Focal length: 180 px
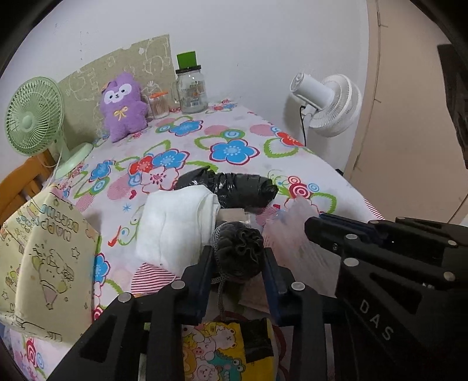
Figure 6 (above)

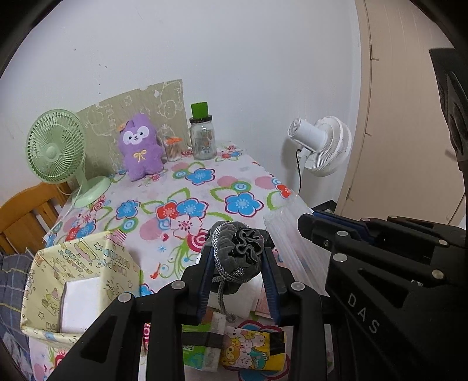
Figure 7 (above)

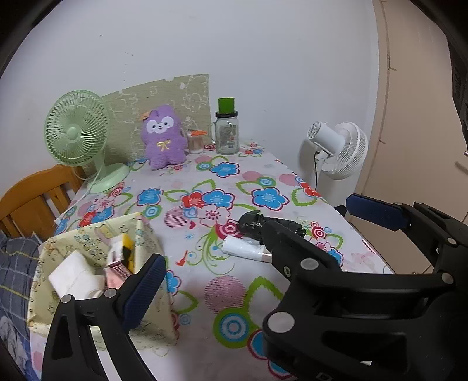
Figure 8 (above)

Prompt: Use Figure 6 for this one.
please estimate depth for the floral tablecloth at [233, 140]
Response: About 0.318 m

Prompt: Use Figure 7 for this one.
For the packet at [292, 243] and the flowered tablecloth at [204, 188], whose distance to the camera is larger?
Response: The flowered tablecloth

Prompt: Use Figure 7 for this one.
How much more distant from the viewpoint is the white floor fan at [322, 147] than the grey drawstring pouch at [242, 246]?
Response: About 0.563 m

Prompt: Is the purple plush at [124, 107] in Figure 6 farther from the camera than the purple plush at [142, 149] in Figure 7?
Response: No

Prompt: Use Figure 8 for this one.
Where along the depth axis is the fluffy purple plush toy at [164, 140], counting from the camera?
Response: About 0.500 m

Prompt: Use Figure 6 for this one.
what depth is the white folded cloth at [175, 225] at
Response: About 0.132 m

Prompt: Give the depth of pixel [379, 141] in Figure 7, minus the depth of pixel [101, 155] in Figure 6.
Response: 0.417 m

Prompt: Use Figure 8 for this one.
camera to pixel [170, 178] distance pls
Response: About 0.475 m

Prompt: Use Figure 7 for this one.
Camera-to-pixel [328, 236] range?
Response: About 0.101 m

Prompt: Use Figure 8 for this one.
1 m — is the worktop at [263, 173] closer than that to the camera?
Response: Yes

